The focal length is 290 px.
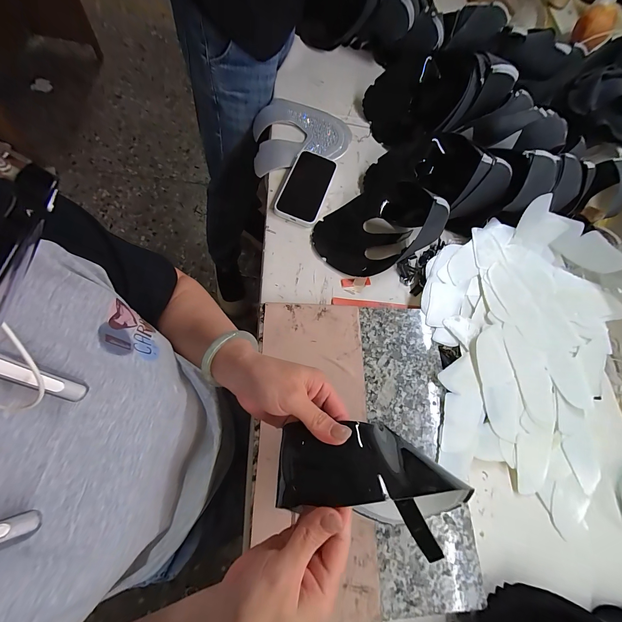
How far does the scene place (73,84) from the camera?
1.577 metres

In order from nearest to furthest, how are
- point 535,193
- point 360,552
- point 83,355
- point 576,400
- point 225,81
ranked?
point 83,355 < point 360,552 < point 576,400 < point 535,193 < point 225,81

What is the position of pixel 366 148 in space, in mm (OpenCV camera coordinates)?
(122, -358, 651)

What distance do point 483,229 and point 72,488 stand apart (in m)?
0.654

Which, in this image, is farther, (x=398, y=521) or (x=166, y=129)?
(x=166, y=129)

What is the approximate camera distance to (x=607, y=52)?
629 millimetres

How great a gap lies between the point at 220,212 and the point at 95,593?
85.5 cm

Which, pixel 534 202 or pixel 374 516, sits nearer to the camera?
pixel 374 516

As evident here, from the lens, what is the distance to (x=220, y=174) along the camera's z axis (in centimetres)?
77.3

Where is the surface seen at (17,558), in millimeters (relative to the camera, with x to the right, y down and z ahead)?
(-171, 144, 171)

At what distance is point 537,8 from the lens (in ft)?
3.012

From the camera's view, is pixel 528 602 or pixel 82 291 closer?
pixel 82 291

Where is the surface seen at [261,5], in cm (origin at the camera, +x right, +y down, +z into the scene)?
(-7.9, -48.4, 46.7)

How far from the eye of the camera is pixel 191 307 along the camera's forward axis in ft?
1.171

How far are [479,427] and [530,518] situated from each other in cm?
13.6

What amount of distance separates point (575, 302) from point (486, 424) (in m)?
0.283

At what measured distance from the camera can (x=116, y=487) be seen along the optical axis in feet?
0.745

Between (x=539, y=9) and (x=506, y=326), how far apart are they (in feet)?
3.693

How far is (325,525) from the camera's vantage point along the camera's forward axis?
0.724 ft

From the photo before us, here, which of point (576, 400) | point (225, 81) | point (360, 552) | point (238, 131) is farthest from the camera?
point (238, 131)

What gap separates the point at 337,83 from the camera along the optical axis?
2.370ft

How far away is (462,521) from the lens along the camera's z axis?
375 mm

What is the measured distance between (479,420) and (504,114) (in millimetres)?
581
